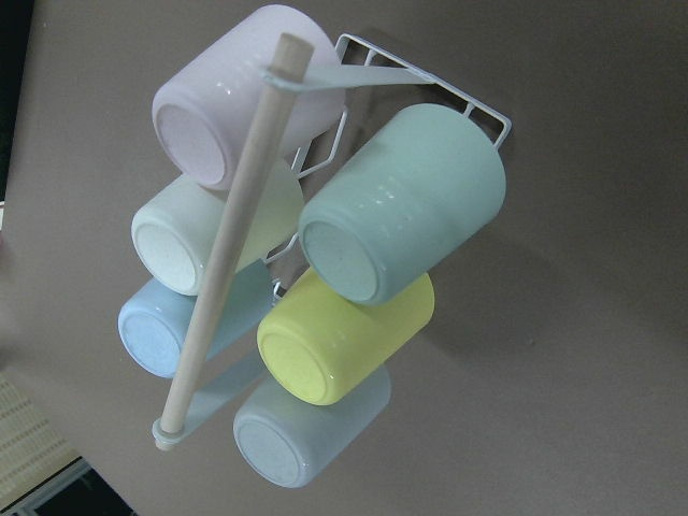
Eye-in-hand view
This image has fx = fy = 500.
Operator: Say whether the spot at (302,168) is located less than 90 centimetres from the camera that shot this.
Robot: yep
Operator: Say whether the spot at (664,313) is located less than 70 centimetres from the camera that shot this.
Robot: yep
Operator: Say whether the spot at (647,262) is located less than 23 centimetres from the camera that shot this.
Robot: nope
Operator: Say whether the spot at (61,255) is located less than 30 centimetres from the camera that shot this.
Robot: nope
Operator: Say whether the spot at (368,63) is located less than 20 centimetres from the camera that shot this.
Robot: nope
Operator: Say whether the spot at (562,415) is located less than 50 centimetres from the camera that shot this.
Robot: yep
Operator: Could you estimate how far the spot at (544,370) is from the camera? [centimeters] No need to be exact.
Robot: 36 centimetres
